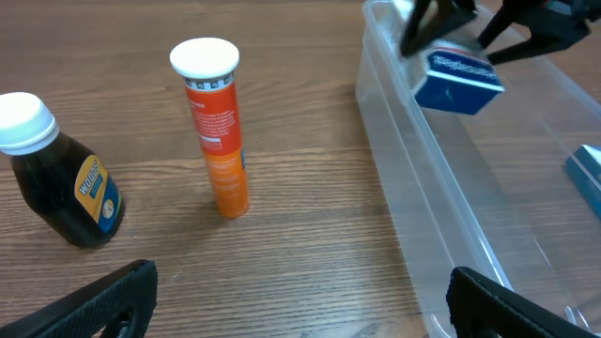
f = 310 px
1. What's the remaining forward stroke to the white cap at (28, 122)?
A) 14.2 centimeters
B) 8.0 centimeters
B
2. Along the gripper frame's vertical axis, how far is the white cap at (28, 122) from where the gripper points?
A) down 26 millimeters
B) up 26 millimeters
B
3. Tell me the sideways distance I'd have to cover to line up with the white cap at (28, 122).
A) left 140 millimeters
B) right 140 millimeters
A
